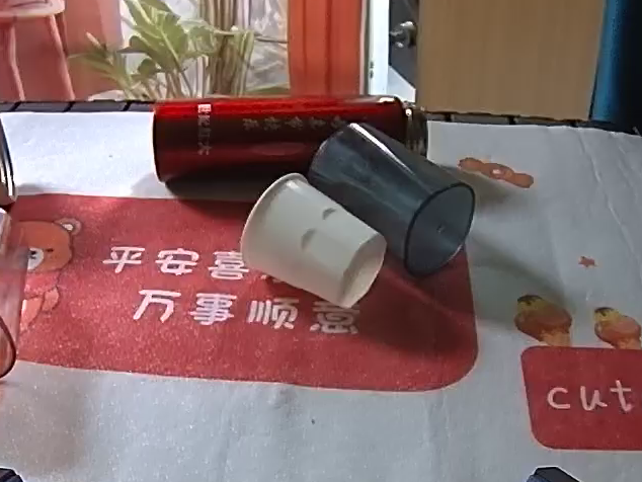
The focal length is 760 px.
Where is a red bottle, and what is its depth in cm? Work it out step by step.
Pixel: (229, 134)
Opposite edges: (153, 142), (426, 125)
Apparent span = √((426 − 153)² + (142 − 125)²) = 274 px
True span ≈ 19.7 cm
Distance = focal length × true span ÷ apparent span = 760 × 19.7 ÷ 274 = 54.6 cm
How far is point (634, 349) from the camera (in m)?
0.412
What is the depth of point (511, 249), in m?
0.493
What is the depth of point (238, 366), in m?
0.417
